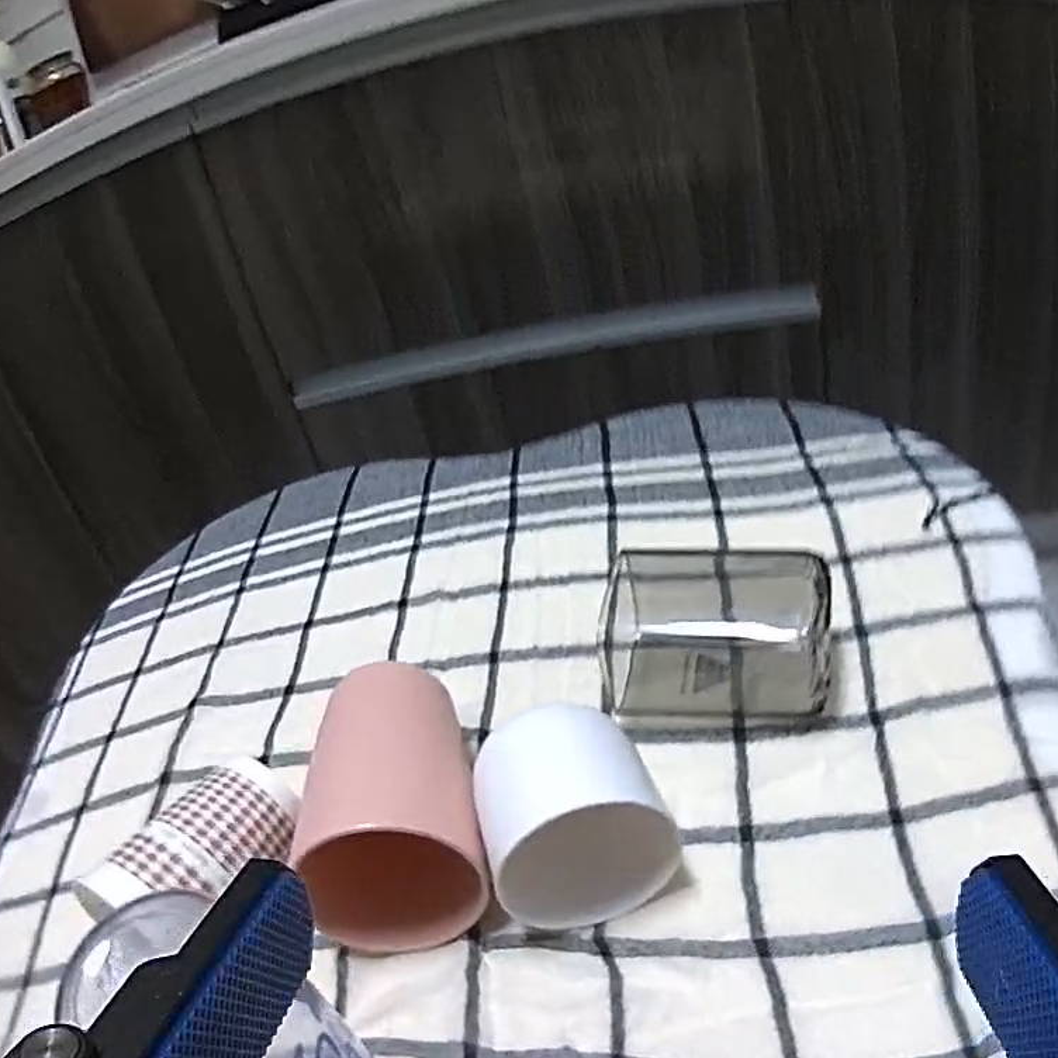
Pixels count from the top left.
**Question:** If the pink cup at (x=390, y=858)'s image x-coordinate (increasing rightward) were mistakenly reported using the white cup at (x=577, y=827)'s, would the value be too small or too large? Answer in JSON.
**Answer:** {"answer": "too large"}

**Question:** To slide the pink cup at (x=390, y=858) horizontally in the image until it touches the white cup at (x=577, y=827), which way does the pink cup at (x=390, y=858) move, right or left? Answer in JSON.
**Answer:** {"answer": "right"}

